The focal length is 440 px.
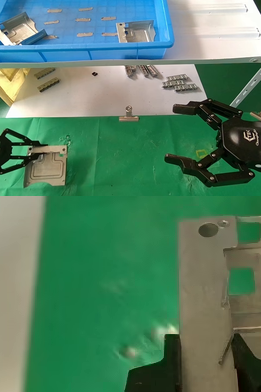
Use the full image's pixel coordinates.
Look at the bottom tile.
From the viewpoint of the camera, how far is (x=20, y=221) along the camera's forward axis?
53.6cm

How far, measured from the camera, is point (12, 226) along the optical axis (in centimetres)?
54.0

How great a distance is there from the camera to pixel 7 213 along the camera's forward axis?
1.814 feet

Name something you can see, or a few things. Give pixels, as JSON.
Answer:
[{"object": "flange", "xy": [209, 383]}]

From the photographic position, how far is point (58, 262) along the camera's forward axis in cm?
30.8

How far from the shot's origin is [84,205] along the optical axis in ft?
1.036

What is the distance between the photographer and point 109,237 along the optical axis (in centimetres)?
29.7

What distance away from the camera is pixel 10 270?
512 mm
